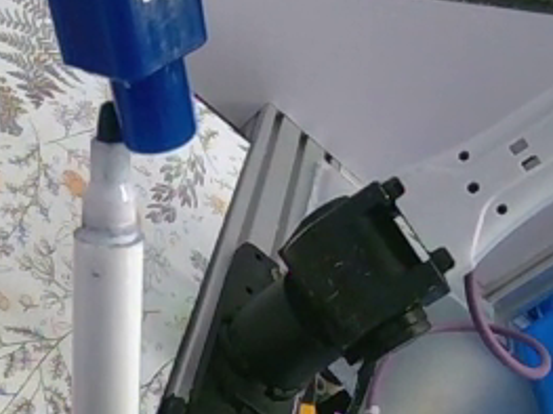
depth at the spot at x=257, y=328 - 56.2 centimetres
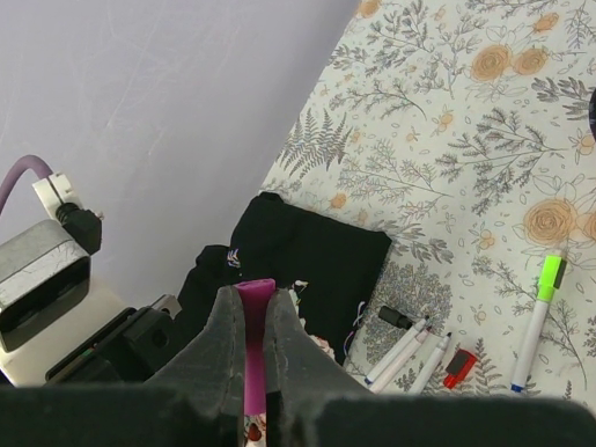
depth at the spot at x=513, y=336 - 40.8 centimetres
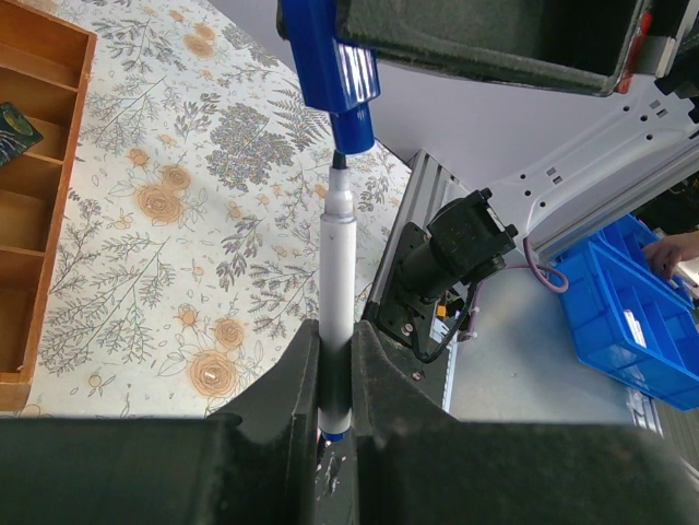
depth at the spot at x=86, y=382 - 32.5 centimetres
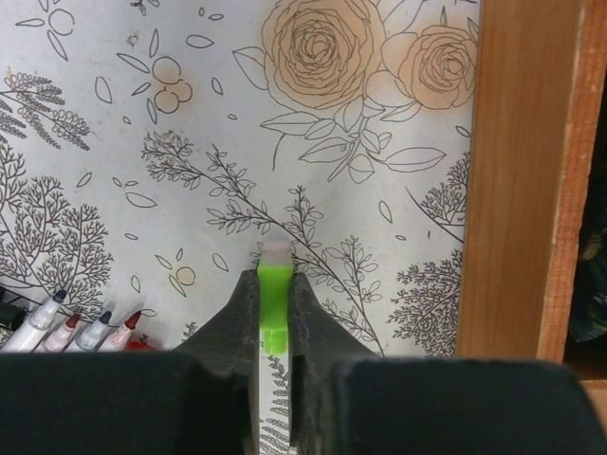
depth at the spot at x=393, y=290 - 15.6 centimetres
